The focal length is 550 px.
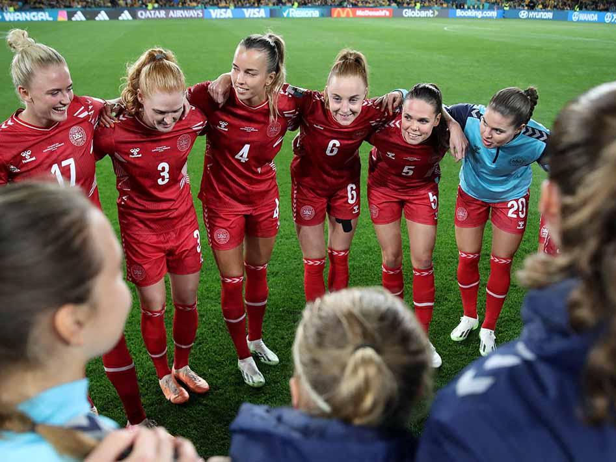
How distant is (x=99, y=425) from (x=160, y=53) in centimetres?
204

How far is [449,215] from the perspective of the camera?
223 inches

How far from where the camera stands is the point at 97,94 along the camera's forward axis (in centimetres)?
1063

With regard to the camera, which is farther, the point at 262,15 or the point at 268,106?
the point at 262,15

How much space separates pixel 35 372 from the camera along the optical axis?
1.16 m

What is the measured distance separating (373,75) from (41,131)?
10875mm

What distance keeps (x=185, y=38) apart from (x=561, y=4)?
91.8 feet

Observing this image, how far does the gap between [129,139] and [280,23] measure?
26.9 meters

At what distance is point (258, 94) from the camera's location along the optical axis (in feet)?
10.3

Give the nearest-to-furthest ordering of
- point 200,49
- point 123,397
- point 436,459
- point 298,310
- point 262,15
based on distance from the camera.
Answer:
point 436,459 < point 123,397 < point 298,310 < point 200,49 < point 262,15

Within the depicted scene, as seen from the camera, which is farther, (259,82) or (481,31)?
(481,31)

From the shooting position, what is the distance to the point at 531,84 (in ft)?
37.3

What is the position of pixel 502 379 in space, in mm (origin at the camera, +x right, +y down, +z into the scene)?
(363, 278, 1017)

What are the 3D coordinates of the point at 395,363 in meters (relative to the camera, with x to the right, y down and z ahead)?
(0.19, 0.29, 1.20)

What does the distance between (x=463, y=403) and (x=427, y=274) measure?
8.09ft

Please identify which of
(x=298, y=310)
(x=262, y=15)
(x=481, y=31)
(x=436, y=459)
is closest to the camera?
(x=436, y=459)

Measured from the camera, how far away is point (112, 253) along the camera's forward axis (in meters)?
1.22

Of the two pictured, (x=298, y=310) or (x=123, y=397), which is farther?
(x=298, y=310)

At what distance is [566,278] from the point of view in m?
0.98

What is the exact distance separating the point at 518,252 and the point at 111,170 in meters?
4.99

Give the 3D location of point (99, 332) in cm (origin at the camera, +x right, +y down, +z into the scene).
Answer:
(-46, 22, 122)

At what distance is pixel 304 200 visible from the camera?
3553 millimetres

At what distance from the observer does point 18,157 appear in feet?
8.40
